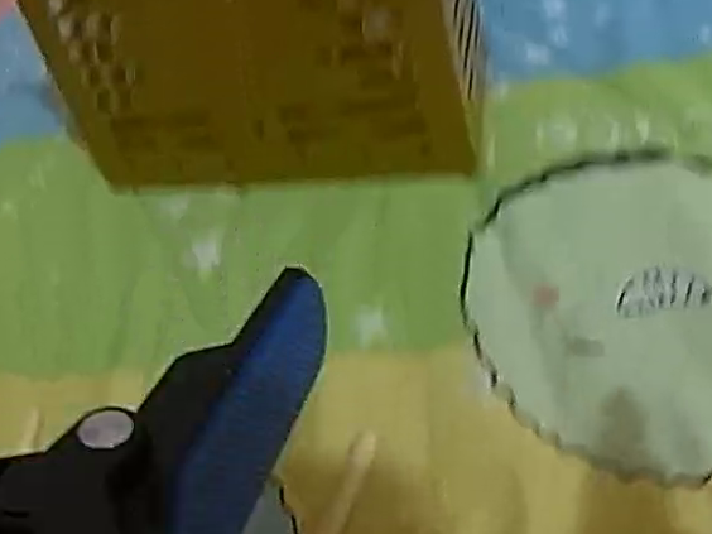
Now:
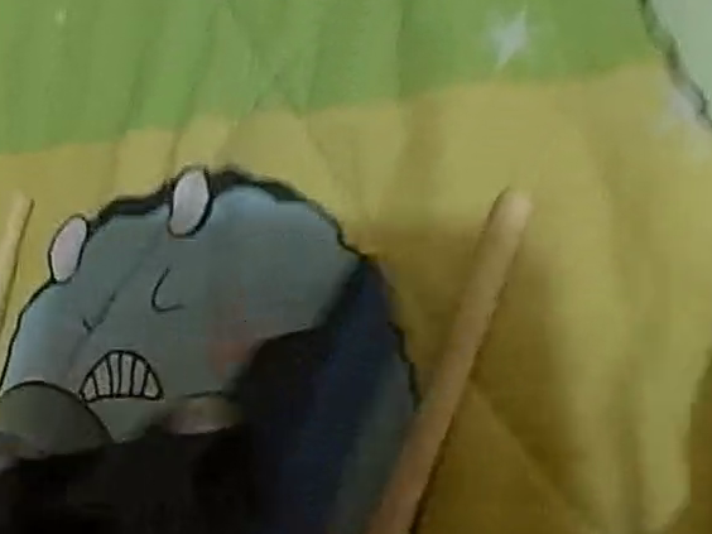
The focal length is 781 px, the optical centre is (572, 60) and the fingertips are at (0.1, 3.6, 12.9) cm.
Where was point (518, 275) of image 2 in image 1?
[368, 486]
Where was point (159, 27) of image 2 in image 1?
[131, 294]
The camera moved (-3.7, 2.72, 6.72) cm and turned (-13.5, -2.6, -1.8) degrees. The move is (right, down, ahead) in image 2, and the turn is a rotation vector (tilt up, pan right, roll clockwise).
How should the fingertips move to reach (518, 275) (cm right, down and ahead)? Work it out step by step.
Same point in image 1: (368, 486)
Lens distortion: too large to triangulate
Depth ≈ 12.7 cm
Right of the camera = (x - centre x) * depth / focal length = (518 - 572) * 12.7 / 781 = -0.9 cm
Down from the camera = (y - centre y) * depth / focal length = (275 - 60) * 12.7 / 781 = 3.5 cm
Offset = (right, down, depth) - fingertips = (-0.9, 3.5, 12.7) - (0.1, 3.6, 12.9) = (-1.0, -0.1, -0.2) cm
If I closed now, would that point be between the fingertips? yes
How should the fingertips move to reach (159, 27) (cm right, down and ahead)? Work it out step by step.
Same point in image 1: (131, 294)
Lens distortion: too large to triangulate
Depth ≈ 17.3 cm
Right of the camera ≈ -10.2 cm
Down from the camera ≈ -0.8 cm
Offset = (right, down, depth) - fingertips = (-10.2, -0.8, 17.3) - (0.1, 3.6, 12.9) = (-10.3, -4.4, 4.4) cm
If I closed now, would that point be between the fingertips? no
